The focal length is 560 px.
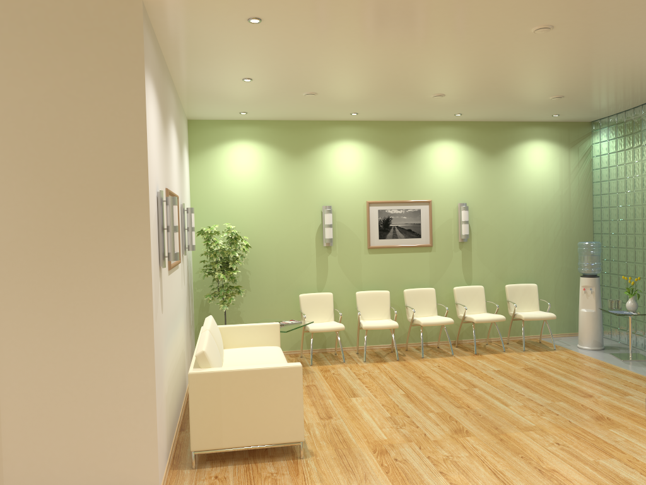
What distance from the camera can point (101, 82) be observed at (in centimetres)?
367

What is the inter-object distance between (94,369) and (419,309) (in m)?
5.30

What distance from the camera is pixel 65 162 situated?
365 centimetres

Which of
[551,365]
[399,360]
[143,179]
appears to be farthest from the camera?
[399,360]

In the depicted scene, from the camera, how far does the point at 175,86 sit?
5.95m

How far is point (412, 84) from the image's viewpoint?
6154 millimetres

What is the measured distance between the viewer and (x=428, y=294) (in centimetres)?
820

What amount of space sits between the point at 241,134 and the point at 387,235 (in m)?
2.56

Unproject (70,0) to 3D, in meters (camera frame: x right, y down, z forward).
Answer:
(-1.64, -1.57, 3.63)

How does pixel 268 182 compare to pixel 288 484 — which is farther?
pixel 268 182

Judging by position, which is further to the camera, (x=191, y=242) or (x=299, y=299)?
(x=299, y=299)

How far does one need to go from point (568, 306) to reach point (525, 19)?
18.8ft

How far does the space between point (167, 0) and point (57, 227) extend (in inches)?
65.5

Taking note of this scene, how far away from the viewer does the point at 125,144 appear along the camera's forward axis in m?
3.71

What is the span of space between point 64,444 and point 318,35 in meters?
3.52

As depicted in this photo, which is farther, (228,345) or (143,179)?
(228,345)

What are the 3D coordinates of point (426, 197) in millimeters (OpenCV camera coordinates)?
(1548, -664, 8348)

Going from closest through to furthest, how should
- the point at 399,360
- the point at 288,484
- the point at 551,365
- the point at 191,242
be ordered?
the point at 288,484
the point at 191,242
the point at 551,365
the point at 399,360

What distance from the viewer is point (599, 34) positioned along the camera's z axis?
4643mm

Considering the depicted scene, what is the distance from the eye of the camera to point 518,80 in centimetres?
608

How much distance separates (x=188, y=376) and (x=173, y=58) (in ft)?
9.09

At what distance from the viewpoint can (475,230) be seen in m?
8.49

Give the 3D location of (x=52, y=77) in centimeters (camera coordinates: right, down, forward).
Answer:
(-175, -107, 362)
